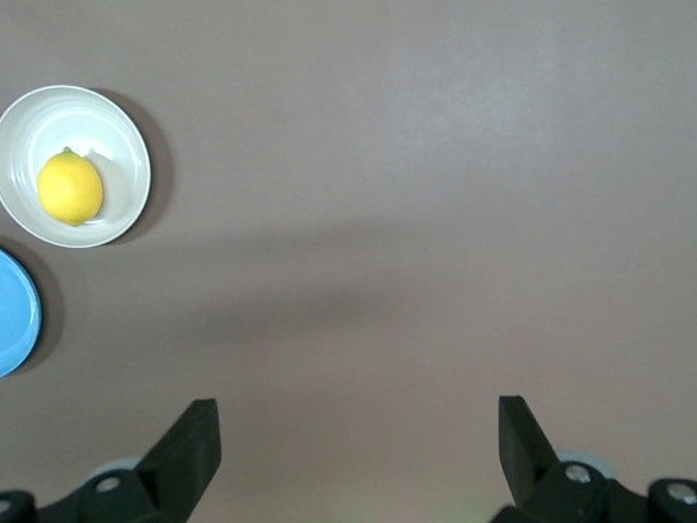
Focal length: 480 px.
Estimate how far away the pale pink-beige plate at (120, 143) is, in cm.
60.2
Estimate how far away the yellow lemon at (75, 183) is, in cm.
56.7
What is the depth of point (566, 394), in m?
0.630
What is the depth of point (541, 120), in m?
0.579
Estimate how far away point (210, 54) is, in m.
0.583
